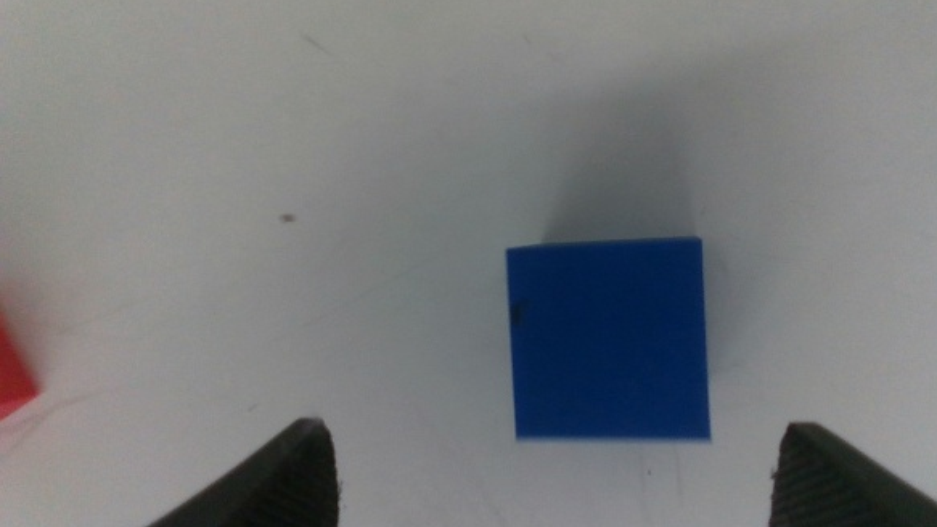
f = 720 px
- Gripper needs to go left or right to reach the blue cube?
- Aligning the TCP with the blue cube requires a shift to the right.
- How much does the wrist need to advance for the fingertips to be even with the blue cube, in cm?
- In the pointing direction, the distance still to close between the jaws and the blue cube is 6.5 centimetres.
